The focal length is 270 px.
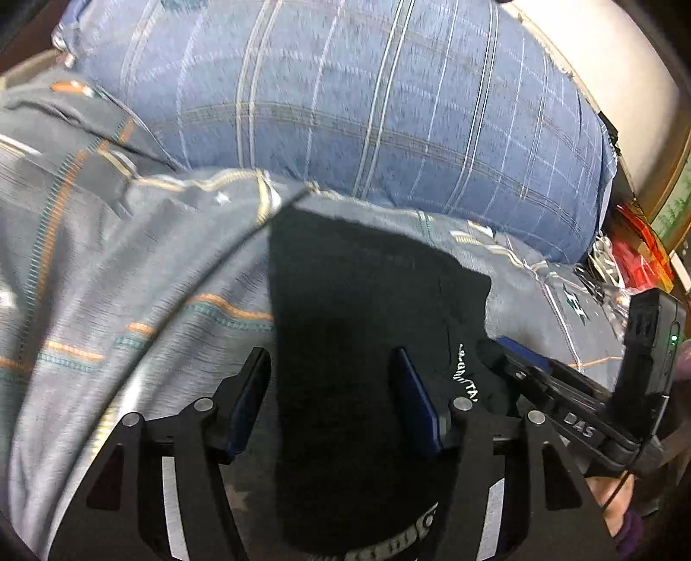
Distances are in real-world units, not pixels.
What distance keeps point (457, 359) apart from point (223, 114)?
0.316m

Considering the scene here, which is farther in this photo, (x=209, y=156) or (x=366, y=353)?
(x=209, y=156)

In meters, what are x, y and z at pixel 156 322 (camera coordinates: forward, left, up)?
(0.117, 0.092, -0.020)

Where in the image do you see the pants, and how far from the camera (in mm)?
(367,310), 161 mm

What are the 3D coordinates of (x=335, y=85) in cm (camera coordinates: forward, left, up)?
(23.9, -0.2, 22.3)

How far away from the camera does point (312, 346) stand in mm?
145

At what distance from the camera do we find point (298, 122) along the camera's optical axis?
25.7 centimetres

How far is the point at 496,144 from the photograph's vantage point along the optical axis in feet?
1.033

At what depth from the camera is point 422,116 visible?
0.277m

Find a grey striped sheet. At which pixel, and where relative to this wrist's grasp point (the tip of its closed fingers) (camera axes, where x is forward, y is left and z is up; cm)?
(120, 275), offset (0.7, 14.3, 4.0)

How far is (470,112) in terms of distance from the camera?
0.924 feet

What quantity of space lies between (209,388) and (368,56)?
35.1 centimetres

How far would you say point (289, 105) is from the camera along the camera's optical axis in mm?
242

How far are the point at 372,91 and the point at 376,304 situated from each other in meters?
0.253

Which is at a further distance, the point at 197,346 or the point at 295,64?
the point at 295,64

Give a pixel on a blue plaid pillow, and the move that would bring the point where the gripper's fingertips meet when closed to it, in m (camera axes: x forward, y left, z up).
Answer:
(367, 99), offset (0.124, -0.040, 0.250)

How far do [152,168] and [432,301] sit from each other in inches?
11.73

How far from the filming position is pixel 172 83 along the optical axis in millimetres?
189

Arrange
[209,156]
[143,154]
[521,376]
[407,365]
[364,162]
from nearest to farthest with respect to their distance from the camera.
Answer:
[407,365]
[521,376]
[143,154]
[209,156]
[364,162]

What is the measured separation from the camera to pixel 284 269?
0.585 feet
